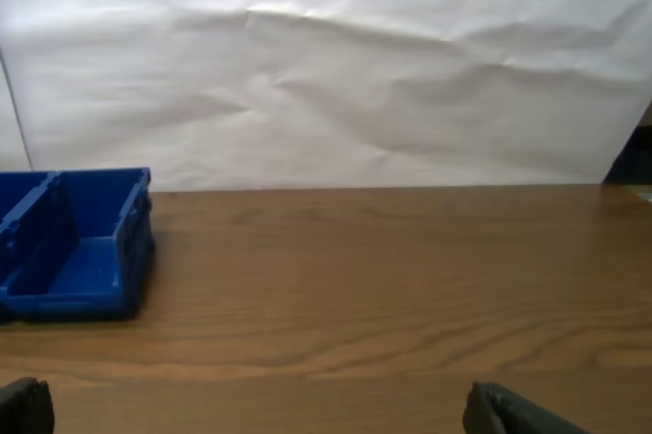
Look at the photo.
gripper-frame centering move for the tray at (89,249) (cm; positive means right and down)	(-19.2, 15.5)
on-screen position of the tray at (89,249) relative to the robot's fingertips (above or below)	above
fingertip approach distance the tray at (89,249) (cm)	34.0
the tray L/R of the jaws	left
